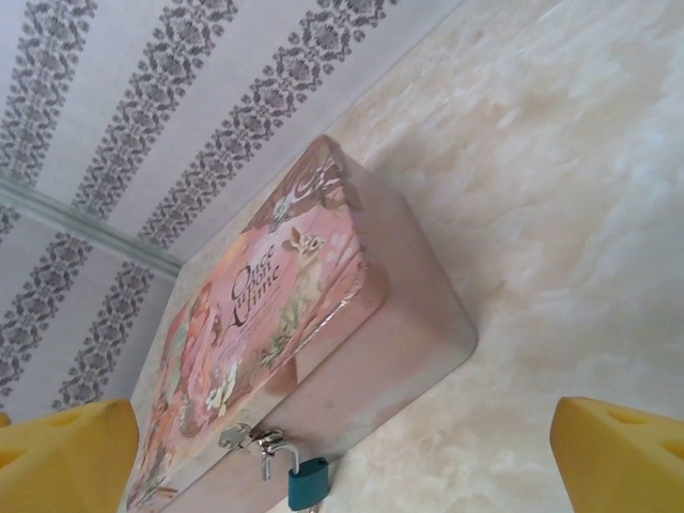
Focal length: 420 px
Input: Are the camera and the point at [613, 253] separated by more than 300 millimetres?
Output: no
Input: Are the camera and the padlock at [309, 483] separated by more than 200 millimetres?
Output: yes
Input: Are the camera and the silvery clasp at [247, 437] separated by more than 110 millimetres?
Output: yes
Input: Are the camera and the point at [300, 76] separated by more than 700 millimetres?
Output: no
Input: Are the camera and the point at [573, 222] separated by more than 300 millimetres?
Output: no
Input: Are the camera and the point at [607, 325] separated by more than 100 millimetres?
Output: yes
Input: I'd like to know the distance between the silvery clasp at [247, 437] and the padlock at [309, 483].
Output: 51 millimetres
